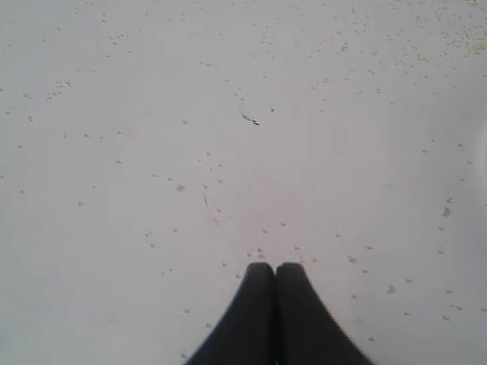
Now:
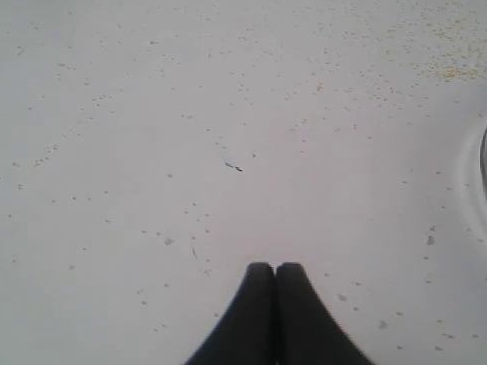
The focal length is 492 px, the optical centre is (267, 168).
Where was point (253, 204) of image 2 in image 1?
[268, 159]
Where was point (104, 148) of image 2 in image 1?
[119, 88]
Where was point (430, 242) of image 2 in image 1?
[446, 213]
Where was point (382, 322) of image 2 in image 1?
[391, 287]
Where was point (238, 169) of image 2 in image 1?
[255, 123]
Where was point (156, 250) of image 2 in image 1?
[167, 195]
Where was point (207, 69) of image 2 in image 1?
[230, 17]
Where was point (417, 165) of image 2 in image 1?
[439, 136]
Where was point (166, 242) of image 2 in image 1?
[178, 188]
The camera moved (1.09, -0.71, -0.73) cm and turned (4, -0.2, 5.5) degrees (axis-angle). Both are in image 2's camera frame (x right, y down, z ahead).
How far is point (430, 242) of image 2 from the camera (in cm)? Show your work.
Same point in image 1: (446, 213)
Lens distortion: small
With the camera's turn undone = (446, 213) rotated by (-4, 0.2, -5.5) degrees = (455, 230)
Disparity in x = 455 - 430 = 25 px
Pixels from centre = 455 - 267 = 188 px
Depth = (focal length * move right - pixels from centre * move ahead) / disparity = (492 * 1.09 - 188 * (-0.73)) / 25 = (536.28 - (-137.24)) / 25 = 673.52 / 25 = 26.9 cm
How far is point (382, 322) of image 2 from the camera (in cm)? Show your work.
Same point in image 1: (391, 287)
Lens distortion: small
With the camera's turn undone = (391, 287) rotated by (-4, 0.2, -5.5) degrees = (408, 311)
Disparity in x = 408 - 382 = 26 px
Pixels from centre = 408 - 267 = 141 px
Depth = (focal length * move right - pixels from centre * move ahead) / disparity = (492 * 1.09 - 141 * (-0.73)) / 26 = (536.28 - (-102.93)) / 26 = 639.21 / 26 = 24.6 cm
